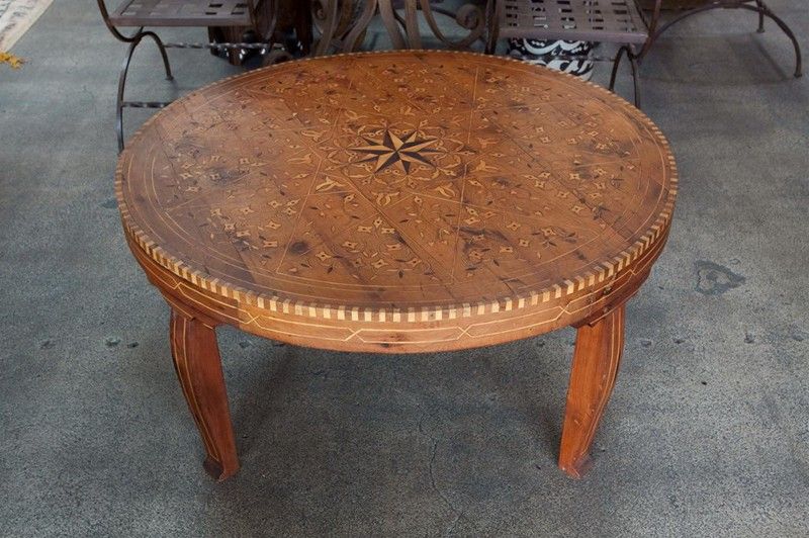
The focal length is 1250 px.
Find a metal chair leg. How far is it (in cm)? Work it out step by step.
Pixel: (120, 92)
Endpoints: (118, 152), (138, 36)
Apparent size = √((138 - 118)² + (152 - 36)²) = 118 px
Real size ≈ 31.2 cm
Depth = focal length · real size / apparent size = 1250 · 31.2 / 118 = 330.5 cm
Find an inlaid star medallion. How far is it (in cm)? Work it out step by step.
Pixel: (397, 151)
Endpoints: (351, 149), (437, 150)
Apparent size = √((437 - 351)² + (150 - 149)²) = 86 px
Real size ≈ 15.7 cm
Depth = focal length · real size / apparent size = 1250 · 15.7 / 86 = 228.2 cm
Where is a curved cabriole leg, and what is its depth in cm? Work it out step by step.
Pixel: (204, 387)
Endpoints: (180, 306), (227, 476)
Apparent size = √((227 - 180)² + (476 - 306)²) = 176 px
Real size ≈ 31.0 cm
Depth = focal length · real size / apparent size = 1250 · 31.0 / 176 = 220.2 cm
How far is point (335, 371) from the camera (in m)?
2.624
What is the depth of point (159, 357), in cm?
266.5
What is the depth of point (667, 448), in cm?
243.7
